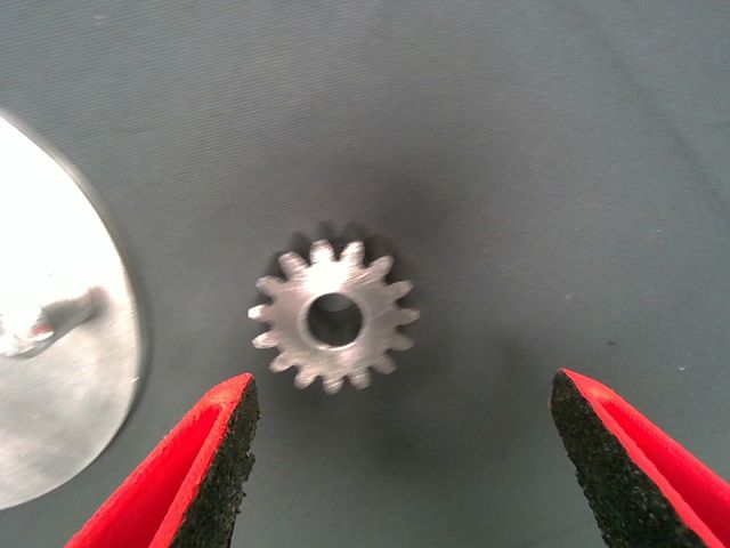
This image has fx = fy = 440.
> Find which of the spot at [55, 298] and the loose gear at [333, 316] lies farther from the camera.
the loose gear at [333, 316]
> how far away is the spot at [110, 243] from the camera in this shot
roughly 117mm
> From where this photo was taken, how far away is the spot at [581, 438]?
roughly 85mm
